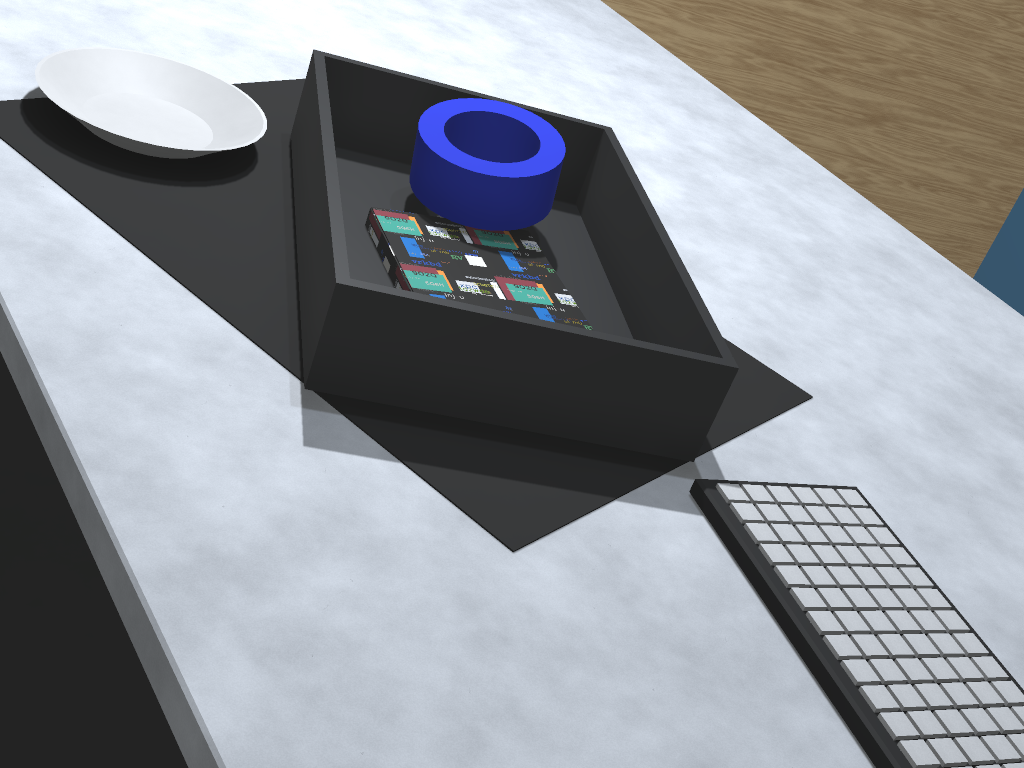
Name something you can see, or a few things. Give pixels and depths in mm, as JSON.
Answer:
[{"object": "plate", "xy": [150, 102], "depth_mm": 1094}]

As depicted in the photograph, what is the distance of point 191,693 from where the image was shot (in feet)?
1.978

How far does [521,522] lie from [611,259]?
36.5cm

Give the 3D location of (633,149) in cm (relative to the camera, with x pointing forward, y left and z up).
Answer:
(139.1, -12.2, 23.5)

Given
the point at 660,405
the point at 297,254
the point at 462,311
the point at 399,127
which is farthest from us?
the point at 399,127

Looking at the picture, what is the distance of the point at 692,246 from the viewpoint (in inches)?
48.23

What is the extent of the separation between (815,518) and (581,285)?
0.965 feet

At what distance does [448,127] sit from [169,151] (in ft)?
0.709

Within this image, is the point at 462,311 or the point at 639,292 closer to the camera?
the point at 462,311

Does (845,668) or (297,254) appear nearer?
(845,668)

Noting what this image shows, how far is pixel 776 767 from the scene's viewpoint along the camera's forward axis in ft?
2.250

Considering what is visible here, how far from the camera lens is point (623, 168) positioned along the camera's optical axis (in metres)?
1.111

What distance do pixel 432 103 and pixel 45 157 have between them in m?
0.319

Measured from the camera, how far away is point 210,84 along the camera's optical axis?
112.1 cm

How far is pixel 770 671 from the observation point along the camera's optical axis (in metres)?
0.749

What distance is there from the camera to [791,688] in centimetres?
74.3

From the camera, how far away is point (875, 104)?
12.474 feet

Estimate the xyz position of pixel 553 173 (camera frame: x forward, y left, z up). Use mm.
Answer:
(1053, -32, 160)
